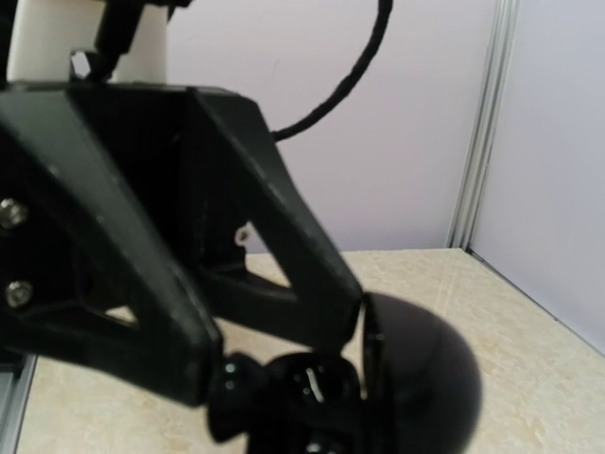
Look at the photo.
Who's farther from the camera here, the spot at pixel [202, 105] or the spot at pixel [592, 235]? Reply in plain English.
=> Given the spot at pixel [202, 105] and the spot at pixel [592, 235], the farther one from the lens is the spot at pixel [592, 235].
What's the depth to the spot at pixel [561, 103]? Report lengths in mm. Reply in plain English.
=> From the lens, the spot at pixel [561, 103] is about 707 millimetres away.
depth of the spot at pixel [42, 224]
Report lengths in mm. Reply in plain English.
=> The spot at pixel [42, 224] is at a depth of 103 millimetres.
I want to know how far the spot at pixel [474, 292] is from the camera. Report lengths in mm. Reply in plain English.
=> The spot at pixel [474, 292] is at a depth of 740 millimetres.
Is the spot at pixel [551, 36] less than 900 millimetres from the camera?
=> yes
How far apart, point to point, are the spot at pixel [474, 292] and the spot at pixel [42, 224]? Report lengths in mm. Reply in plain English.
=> distance from the spot at pixel [474, 292] to the spot at pixel [42, 224] is roughly 729 millimetres
